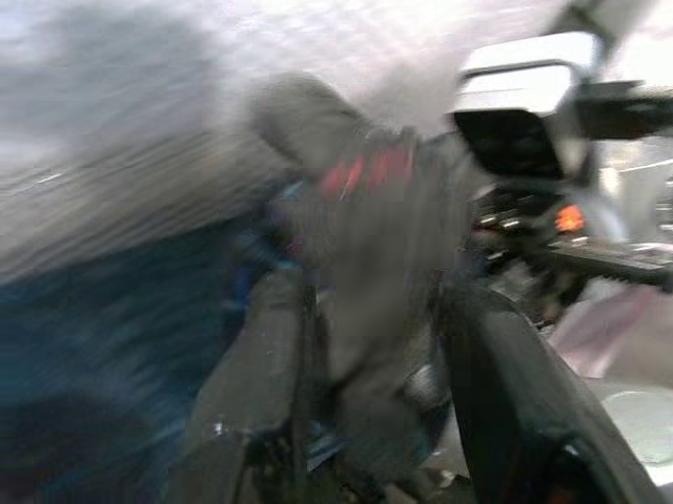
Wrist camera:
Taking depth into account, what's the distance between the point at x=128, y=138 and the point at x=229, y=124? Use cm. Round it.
Straight line: 4 cm.

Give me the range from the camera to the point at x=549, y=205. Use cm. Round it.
Its depth is about 15 cm.

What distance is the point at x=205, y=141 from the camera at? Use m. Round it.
The depth is 0.19 m.

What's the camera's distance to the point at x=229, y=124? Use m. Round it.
0.19 m from the camera.

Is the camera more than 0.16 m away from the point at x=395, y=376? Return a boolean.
false

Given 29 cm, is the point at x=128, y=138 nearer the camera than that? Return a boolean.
true

